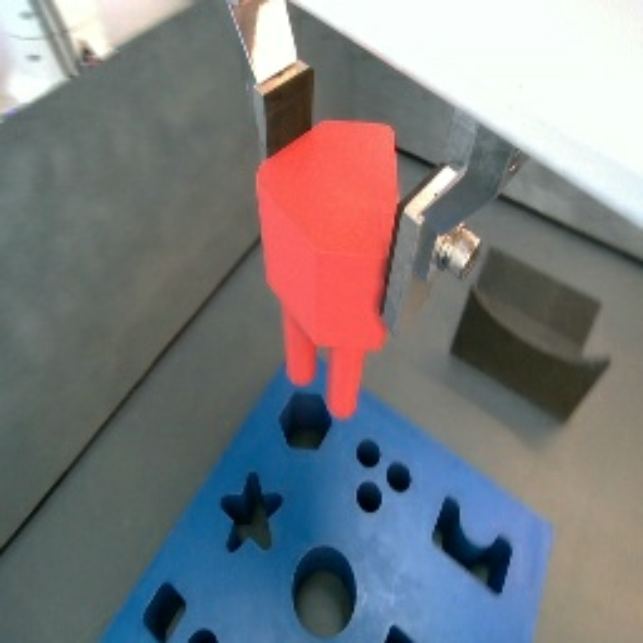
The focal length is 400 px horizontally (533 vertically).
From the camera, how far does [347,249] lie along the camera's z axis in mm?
128

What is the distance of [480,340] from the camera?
38.6 centimetres

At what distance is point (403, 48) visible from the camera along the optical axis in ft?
0.259

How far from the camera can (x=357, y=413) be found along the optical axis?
1.070 ft

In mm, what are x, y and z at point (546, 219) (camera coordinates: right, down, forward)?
(311, -105, 522)

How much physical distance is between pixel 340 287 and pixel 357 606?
0.192 metres

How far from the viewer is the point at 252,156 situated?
19.46 inches

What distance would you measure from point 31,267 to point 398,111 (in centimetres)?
49.2

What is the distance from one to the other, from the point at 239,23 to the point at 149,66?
357 millimetres

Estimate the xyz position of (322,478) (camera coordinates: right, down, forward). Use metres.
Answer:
(0.007, 0.088, 0.300)

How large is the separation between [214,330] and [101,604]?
213 millimetres

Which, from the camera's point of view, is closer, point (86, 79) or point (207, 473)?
point (207, 473)

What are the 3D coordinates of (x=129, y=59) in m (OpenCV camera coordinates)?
(-0.192, -0.207, 0.405)

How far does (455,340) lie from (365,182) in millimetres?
295

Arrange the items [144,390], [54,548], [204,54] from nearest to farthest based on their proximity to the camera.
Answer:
[54,548], [144,390], [204,54]

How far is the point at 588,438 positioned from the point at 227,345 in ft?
1.192

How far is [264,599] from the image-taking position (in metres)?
0.259

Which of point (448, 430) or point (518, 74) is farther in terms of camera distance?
point (448, 430)

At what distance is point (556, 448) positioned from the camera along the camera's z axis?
0.364 meters

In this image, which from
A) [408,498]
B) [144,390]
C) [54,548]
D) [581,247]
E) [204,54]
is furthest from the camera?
[581,247]

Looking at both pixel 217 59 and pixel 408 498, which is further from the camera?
pixel 217 59

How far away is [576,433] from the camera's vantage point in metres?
0.372

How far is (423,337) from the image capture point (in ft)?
1.403
